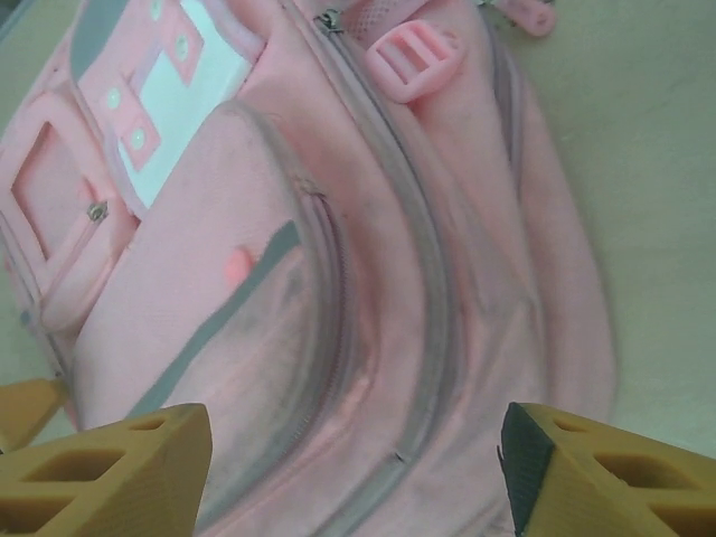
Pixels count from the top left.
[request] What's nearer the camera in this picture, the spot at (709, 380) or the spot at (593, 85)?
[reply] the spot at (709, 380)
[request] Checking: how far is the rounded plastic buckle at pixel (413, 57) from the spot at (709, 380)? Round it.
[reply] ~7 inches
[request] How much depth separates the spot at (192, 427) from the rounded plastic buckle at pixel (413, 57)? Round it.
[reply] ~4 inches
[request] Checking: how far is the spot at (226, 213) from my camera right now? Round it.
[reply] ~7 inches
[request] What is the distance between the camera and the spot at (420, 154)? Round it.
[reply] ~7 inches
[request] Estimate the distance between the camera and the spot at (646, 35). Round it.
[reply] ~7 inches
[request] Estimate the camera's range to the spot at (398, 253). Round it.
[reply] ~6 inches
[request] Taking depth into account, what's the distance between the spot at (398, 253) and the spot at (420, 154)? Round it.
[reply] ~2 inches
